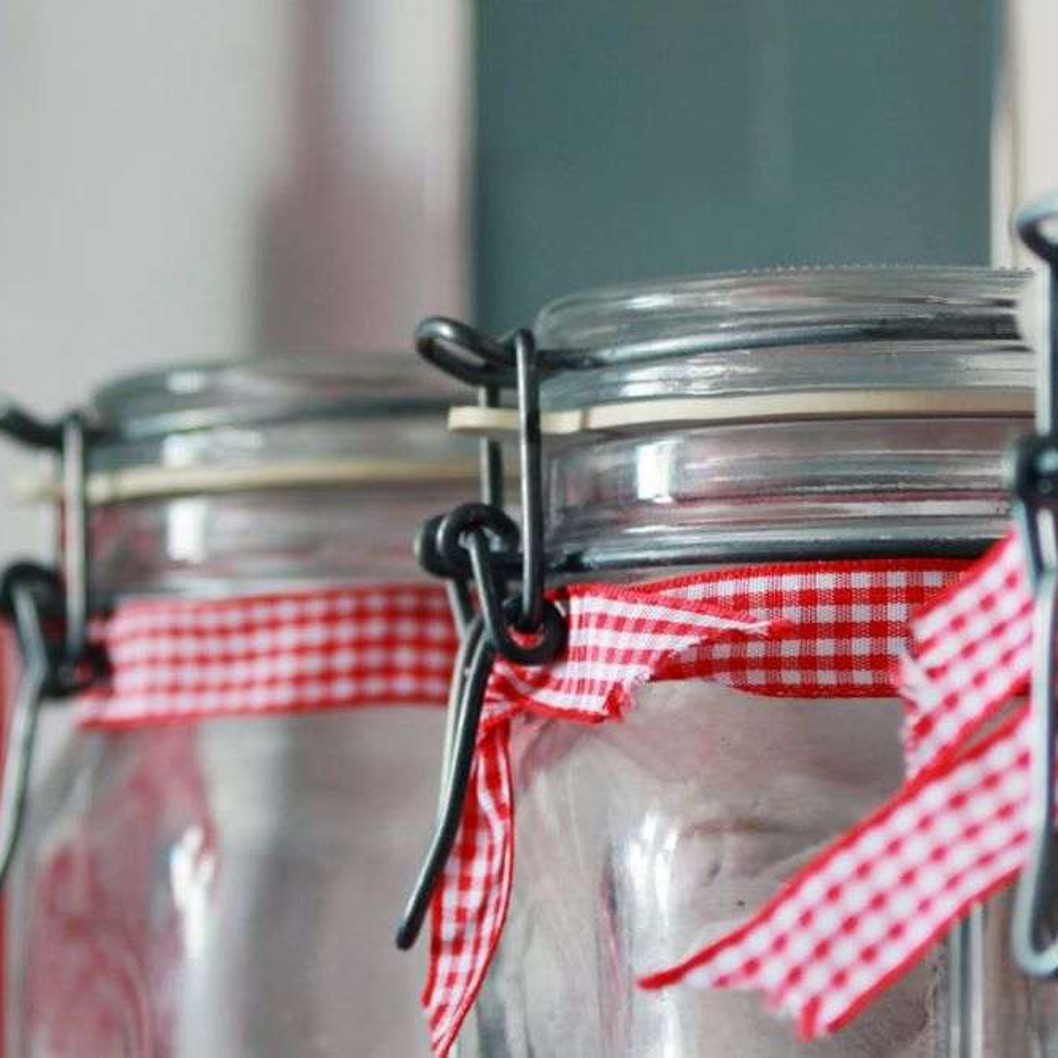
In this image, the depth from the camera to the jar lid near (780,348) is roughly 55.6 centimetres.
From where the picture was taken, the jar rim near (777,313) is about 55.2 centimetres away.
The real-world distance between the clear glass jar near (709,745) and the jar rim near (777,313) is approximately 7.8 centimetres.
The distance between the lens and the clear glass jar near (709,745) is 56.4 centimetres.
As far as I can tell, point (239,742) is 69.2 centimetres from the camera.
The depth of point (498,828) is 57.0 centimetres.
